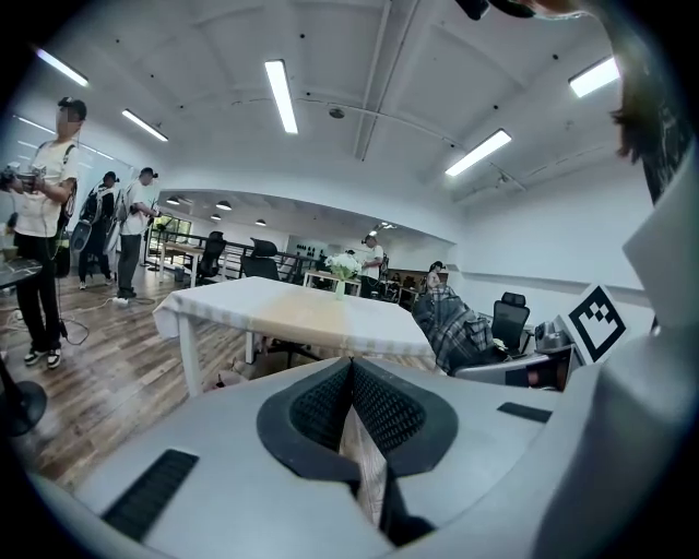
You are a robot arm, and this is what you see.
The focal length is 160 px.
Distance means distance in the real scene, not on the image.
pixel (460, 270) ↔ pixel (488, 229) distance	1.2 m
lens-to-pixel (477, 214) distance	3.3 m
depth offset pixel (355, 207) relative to pixel (260, 289)	2.6 m
pixel (458, 235) camera distance	3.8 m
proximity winner pixel (460, 270) vs pixel (488, 229)	pixel (488, 229)
